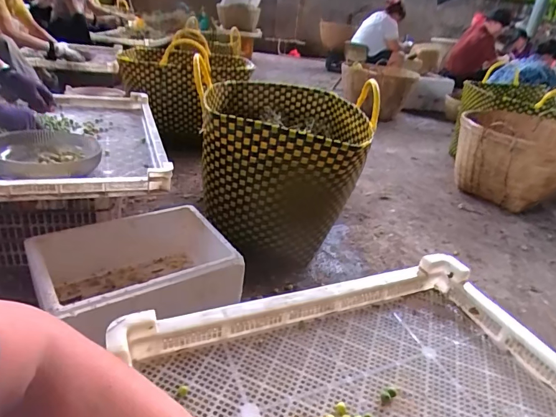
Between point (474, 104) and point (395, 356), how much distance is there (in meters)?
2.313

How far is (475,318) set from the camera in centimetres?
66.3

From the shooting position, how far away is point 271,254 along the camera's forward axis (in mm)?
1305

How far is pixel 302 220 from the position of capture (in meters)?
1.227

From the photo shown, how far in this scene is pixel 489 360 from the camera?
0.592 meters

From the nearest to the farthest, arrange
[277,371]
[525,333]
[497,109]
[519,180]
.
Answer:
[277,371] < [525,333] < [519,180] < [497,109]

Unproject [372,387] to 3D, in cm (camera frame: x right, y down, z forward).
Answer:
(12.7, 24.2, 53.3)

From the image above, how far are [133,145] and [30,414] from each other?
3.882 ft

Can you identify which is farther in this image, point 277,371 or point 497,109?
point 497,109

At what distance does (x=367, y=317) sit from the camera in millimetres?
647

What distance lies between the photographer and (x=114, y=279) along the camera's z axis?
1170 mm

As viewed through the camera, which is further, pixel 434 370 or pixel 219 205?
pixel 219 205

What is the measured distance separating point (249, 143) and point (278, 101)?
0.699 m

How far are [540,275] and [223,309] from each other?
4.447 ft

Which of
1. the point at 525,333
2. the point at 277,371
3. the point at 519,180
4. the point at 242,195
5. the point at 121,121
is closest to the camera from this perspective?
the point at 277,371

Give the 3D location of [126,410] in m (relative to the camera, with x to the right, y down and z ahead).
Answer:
(-0.101, 0.135, 0.263)

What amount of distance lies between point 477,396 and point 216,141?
907 millimetres

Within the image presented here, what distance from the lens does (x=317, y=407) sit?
49.8 centimetres

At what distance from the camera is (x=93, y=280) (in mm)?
1143

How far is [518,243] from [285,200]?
1.090 meters

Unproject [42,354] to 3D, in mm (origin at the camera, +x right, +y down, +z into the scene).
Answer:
(-149, 92, 249)

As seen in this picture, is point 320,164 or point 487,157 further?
point 487,157

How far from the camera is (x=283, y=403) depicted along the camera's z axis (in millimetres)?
496
